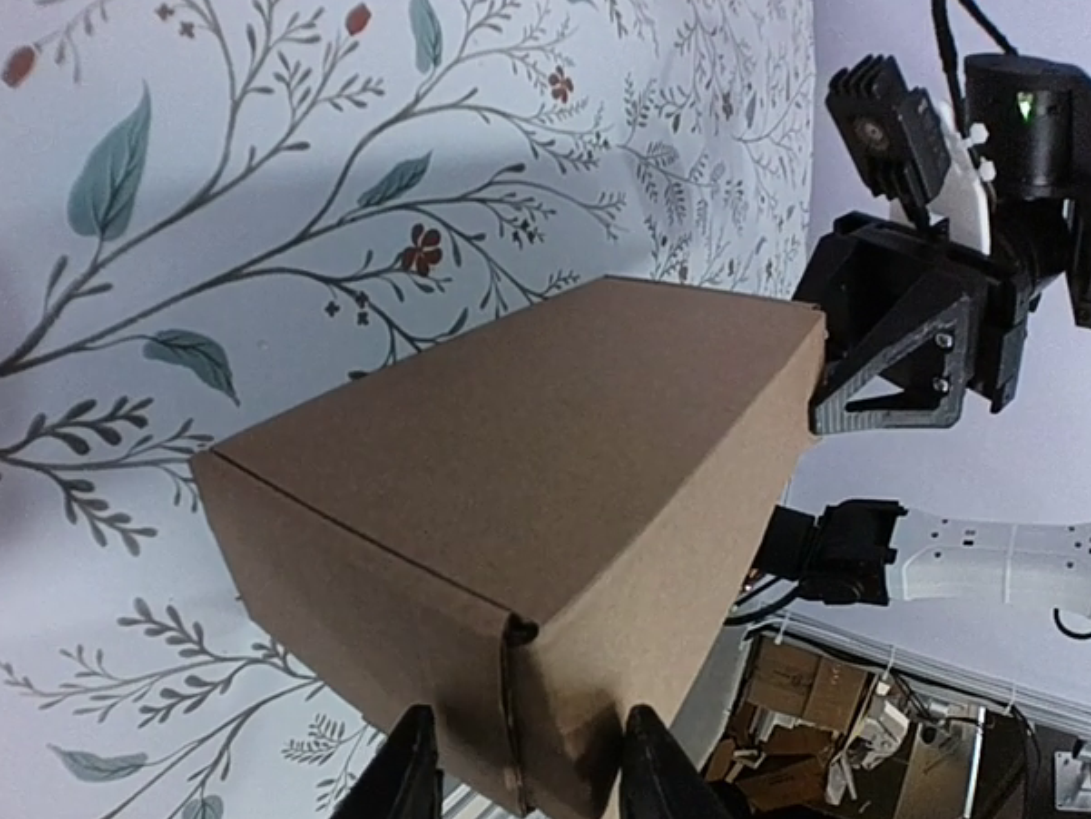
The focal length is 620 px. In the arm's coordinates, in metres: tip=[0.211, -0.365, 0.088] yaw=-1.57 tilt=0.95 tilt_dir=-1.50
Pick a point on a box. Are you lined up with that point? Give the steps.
Box: pixel (503, 531)
Spot straight below the gripper: (530, 737)
Offset right in the picture ≈ 0.008 m (measured in the arm's xy plane; from this camera angle, the point appears left of the landing spot)
Offset up in the picture ≈ 0.032 m
Picture right, in the arm's axes = (cos(yaw), sin(yaw)) = (cos(-1.57), sin(-1.57)) = (0.001, -1.000)
Picture up, in the arm's axes = (-sin(yaw), cos(yaw)) = (1.000, 0.001)
Move = offset right · picture right + offset up · picture up = 0.008 · (0.001, -1.000) + 0.032 · (1.000, 0.001) = (0.032, -0.008) m
Target = tip + move = (0.211, -0.365) + (0.032, -0.008) = (0.243, -0.373) m
Distance to move = √(0.032² + (-0.008)²) = 0.033 m
Lined up (within 0.02 m)? 0.033 ≥ 0.02, so no
